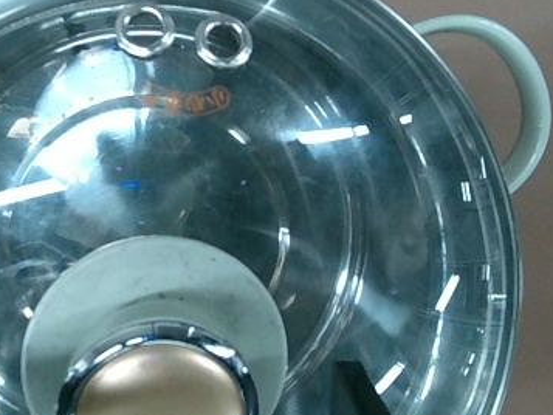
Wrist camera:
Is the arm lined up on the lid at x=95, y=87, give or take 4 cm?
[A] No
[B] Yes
[A]
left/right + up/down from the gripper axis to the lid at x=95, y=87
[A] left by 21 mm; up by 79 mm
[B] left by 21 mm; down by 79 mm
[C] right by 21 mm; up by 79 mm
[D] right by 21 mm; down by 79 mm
[A]
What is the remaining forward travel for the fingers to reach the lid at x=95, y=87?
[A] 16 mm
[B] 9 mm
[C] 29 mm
[C]
